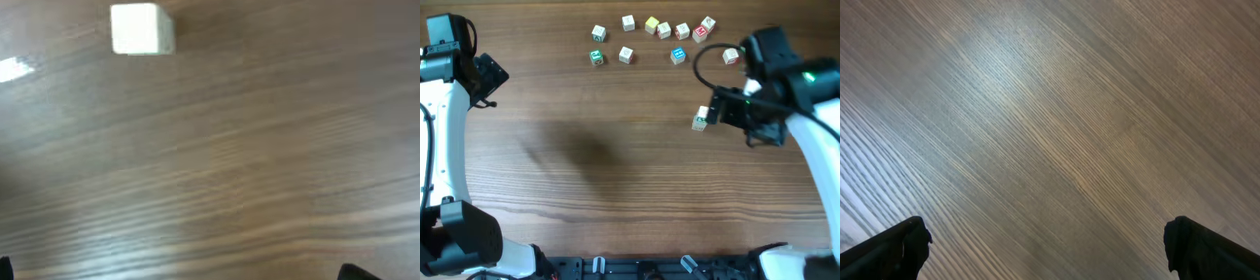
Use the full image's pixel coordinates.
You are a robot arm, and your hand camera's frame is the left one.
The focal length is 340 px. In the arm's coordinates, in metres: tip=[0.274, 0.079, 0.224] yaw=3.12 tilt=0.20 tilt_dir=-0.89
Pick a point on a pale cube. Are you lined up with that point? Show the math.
Pale cube: pixel (141, 29)
Going straight down, the gripper lands at: (207, 125)
Offset right in the picture ≈ -0.043 m
Offset up in the picture ≈ 0.079 m
Picture right, in the arm's axes = (cos(yaw), sin(yaw)) = (cos(3.12), sin(3.12)) = (-1.000, 0.022)
Picture up, in the arm's axes = (-sin(yaw), cos(yaw)) = (-0.022, -1.000)
Move = offset right × picture right + offset up × picture up = -0.043 × (-1.000, 0.022) + 0.079 × (-0.022, -1.000) = (0.041, -0.080) m
Goal = tip + move = (0.274, 0.079) + (0.041, -0.080) = (0.315, -0.001) m
Length of the move = √(0.041² + (-0.080)²) = 0.090 m
Lined up (within 0.02 m)? 0.090 ≥ 0.02, so no
